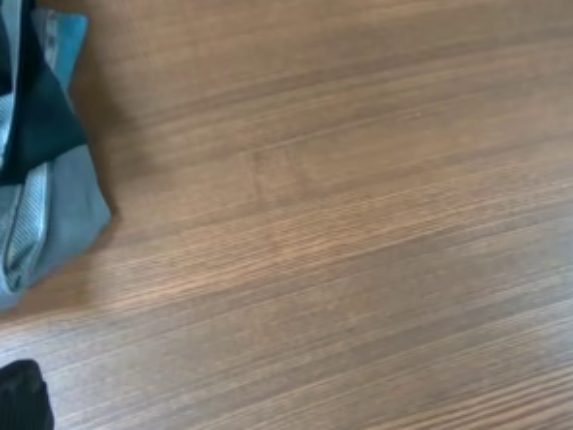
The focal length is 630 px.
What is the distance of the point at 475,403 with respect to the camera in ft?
1.467

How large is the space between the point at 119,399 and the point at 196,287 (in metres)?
0.089

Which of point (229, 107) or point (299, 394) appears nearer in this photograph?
point (299, 394)

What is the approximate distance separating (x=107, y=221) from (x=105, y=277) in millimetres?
40

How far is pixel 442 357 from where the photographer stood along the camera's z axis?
0.458 metres

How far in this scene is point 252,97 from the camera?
0.524 metres

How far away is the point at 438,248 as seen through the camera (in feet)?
1.594

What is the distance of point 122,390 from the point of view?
44.4 centimetres

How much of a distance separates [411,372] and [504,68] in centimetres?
28.3

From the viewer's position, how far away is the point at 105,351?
1.485 ft

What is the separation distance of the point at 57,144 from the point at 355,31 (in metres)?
0.273

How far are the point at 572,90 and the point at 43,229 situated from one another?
1.467 feet

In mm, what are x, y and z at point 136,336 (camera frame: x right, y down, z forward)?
(-102, 83, 457)

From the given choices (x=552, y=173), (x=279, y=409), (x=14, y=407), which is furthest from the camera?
(x=552, y=173)

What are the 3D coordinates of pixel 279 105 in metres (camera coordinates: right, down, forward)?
(-0.005, -0.091, 0.522)

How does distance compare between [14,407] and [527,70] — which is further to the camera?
[527,70]

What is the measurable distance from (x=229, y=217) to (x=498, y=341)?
0.223 metres

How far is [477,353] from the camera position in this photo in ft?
1.507

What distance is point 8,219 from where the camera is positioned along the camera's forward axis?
0.408 metres

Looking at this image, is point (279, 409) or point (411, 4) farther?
point (411, 4)

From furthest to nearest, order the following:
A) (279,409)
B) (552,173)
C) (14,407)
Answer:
(552,173), (279,409), (14,407)

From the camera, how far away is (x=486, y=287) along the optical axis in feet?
1.562

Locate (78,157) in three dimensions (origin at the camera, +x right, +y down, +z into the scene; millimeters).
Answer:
(-147, -42, 467)
